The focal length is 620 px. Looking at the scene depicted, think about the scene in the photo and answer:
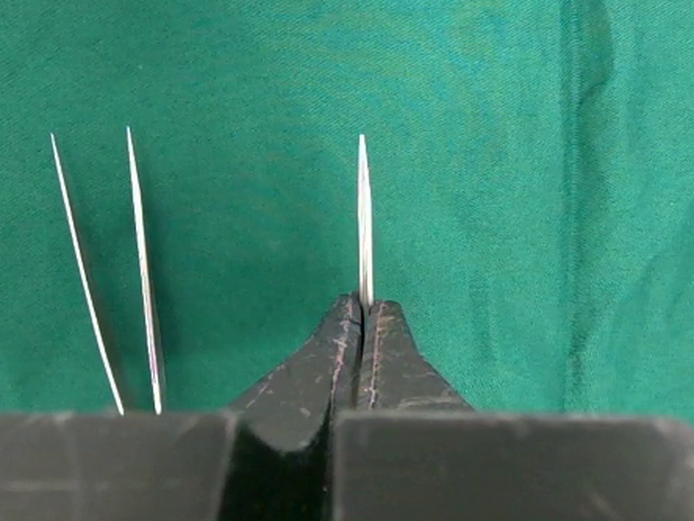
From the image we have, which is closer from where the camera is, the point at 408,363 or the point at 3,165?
the point at 408,363

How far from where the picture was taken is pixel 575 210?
171mm

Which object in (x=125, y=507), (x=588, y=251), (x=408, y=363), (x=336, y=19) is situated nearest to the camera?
(x=125, y=507)

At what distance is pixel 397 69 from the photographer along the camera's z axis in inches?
6.09

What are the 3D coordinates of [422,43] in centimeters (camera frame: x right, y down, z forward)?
(1.9, -5.5, 15.3)

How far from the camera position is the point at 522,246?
17.3 centimetres

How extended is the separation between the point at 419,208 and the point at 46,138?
0.310 ft

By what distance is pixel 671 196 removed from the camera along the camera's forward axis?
173 mm

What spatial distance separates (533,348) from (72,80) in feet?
0.473

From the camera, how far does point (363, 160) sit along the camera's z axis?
0.520ft

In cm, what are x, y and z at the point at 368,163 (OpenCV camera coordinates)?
(0.6, -2.5, 16.1)

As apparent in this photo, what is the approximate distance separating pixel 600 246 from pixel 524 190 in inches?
1.21

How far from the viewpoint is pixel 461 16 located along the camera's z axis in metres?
0.152

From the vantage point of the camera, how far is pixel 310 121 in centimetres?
15.7

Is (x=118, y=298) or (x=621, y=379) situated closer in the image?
(x=118, y=298)

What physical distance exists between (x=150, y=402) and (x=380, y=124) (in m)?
0.099

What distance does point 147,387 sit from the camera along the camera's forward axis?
174 millimetres

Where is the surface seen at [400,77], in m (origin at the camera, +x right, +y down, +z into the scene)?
(0.014, -0.047, 0.155)

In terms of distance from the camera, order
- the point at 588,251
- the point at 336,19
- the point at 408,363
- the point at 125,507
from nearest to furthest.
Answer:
the point at 125,507
the point at 408,363
the point at 336,19
the point at 588,251

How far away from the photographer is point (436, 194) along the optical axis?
0.543 feet

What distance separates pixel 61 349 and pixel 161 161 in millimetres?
57

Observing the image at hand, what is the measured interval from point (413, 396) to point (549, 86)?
108 millimetres
